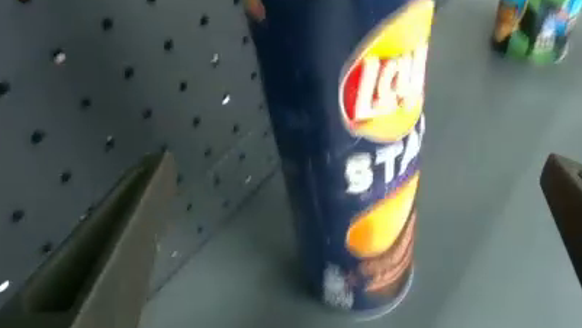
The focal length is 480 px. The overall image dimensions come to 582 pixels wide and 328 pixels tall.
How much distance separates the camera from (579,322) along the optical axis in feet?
0.777

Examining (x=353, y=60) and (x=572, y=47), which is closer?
(x=353, y=60)

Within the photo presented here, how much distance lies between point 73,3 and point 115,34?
0.071 ft

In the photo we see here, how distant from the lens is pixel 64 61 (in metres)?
0.204

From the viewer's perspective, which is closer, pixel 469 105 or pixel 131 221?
pixel 131 221

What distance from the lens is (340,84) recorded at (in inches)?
5.88

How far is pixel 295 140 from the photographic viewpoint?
0.569ft

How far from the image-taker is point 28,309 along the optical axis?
7.9cm

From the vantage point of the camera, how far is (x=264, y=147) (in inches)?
12.88

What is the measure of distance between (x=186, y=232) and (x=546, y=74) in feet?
1.042

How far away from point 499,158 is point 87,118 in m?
0.265

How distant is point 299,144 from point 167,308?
0.543 feet

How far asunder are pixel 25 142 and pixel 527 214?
27.9cm

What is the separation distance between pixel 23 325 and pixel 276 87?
107mm

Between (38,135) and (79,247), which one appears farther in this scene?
(38,135)

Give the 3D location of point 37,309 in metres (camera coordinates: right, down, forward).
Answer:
(-0.042, 0.024, 0.080)

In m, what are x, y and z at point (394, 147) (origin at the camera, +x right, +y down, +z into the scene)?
(0.038, -0.006, 0.170)

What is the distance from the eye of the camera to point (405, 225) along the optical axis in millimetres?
215

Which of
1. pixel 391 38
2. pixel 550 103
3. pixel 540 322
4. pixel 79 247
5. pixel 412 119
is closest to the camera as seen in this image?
pixel 79 247

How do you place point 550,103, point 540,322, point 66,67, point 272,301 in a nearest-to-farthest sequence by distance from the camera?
point 66,67 < point 540,322 < point 272,301 < point 550,103

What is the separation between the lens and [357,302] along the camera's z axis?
0.243 m

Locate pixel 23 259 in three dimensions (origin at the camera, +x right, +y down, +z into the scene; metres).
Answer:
(-0.119, 0.043, 0.218)

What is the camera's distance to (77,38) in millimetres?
205
